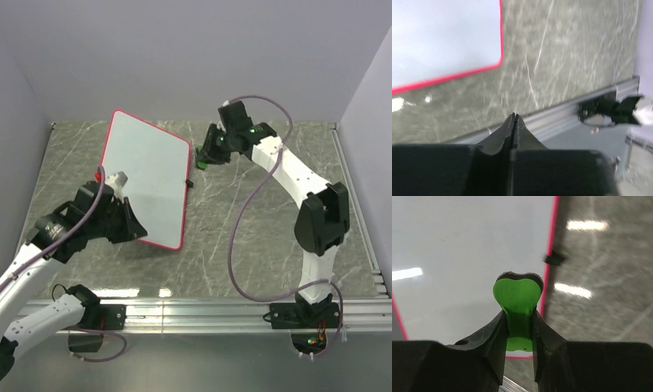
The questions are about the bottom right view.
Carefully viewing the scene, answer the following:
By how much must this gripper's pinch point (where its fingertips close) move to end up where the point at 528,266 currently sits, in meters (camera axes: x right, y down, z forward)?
(0.010, -0.066, 0.133)

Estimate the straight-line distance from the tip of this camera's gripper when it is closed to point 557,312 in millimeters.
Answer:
195

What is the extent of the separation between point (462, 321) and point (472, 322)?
0.022m

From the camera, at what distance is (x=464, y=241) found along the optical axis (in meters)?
0.267

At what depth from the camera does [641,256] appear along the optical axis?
0.744 ft

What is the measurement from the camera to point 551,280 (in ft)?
1.034

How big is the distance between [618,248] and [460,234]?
9.80 inches

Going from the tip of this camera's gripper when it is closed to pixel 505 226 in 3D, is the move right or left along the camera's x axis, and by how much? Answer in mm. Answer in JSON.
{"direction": "left", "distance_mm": 28}

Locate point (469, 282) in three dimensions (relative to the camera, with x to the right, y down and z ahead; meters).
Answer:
(-0.105, -0.020, 0.298)

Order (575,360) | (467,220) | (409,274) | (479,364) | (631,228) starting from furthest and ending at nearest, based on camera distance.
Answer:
(409,274) → (467,220) → (631,228) → (479,364) → (575,360)

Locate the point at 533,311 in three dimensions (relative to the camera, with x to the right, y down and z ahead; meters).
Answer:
(0.007, 0.015, 0.134)

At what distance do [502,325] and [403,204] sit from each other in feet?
0.893

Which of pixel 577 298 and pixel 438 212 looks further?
pixel 577 298

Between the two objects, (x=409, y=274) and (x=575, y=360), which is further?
(x=409, y=274)

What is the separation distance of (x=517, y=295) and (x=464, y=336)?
0.908ft

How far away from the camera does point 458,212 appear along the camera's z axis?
0.248 m

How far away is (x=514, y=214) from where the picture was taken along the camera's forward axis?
250 mm

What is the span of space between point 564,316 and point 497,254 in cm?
17.6

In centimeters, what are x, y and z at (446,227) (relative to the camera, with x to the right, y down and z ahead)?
(-12.8, -10.6, 25.7)

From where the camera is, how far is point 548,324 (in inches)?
13.79

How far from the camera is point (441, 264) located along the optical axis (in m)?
0.283

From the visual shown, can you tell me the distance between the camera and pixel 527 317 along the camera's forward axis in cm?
13.1

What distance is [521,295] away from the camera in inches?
4.94

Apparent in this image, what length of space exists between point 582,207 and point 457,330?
0.334 m

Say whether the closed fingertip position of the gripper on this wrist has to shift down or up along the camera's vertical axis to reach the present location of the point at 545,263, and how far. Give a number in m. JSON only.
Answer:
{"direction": "up", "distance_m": 0.069}

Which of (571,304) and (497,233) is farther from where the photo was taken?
(571,304)

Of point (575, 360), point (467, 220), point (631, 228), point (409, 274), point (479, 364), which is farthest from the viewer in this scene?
point (409, 274)
